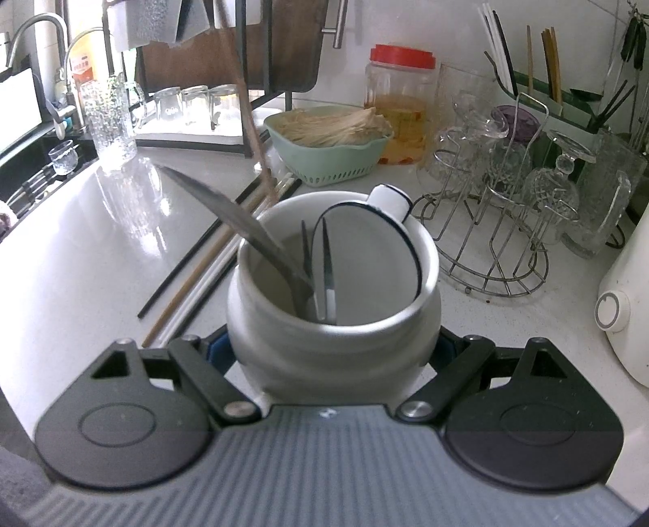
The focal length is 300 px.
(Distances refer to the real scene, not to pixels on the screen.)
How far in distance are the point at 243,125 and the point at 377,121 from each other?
0.613 feet

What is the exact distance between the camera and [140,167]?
0.393 m

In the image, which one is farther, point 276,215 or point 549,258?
point 549,258

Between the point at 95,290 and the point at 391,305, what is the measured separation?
0.908 ft

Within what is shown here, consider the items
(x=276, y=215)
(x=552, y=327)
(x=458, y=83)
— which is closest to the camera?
(x=276, y=215)

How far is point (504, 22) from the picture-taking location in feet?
0.951

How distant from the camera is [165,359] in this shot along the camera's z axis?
75 mm

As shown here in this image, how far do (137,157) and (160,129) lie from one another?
2.99 inches

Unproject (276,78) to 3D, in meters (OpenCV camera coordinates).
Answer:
(-0.080, -0.262, 0.400)

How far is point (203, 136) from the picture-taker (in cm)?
42.2

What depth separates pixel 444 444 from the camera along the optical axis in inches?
1.69

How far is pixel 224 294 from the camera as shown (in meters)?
0.234

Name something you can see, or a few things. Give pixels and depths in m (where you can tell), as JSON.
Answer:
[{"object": "knife", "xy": [227, 211]}, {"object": "red-lidded jar", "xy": [400, 101], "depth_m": 0.363}, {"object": "white ceramic jar", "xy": [333, 333], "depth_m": 0.071}, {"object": "wire glass rack", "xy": [487, 227]}, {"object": "pale glossy counter", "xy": [81, 260], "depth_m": 0.249}, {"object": "white-handled ladle", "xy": [390, 203], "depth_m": 0.102}]

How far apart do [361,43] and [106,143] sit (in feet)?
1.471

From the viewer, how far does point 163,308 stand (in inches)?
8.58

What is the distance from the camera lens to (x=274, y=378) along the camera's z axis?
80mm

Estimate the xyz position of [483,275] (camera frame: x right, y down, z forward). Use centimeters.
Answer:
(14.2, 2.4, 24.9)

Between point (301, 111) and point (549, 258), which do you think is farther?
point (301, 111)
